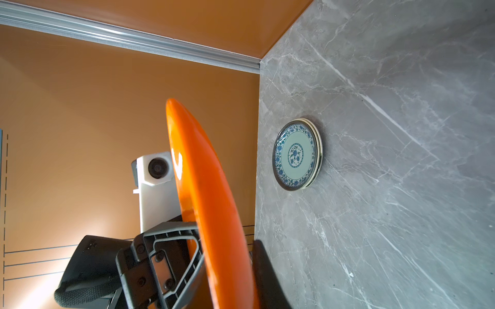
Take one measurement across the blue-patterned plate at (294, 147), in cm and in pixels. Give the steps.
Physical span ≈ 14.9 cm
Opposite edges: (295, 120), (295, 189)
Span in the image = 189 − 120 = 69 px
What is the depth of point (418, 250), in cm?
20.4
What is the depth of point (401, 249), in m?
0.22
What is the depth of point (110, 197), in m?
0.57
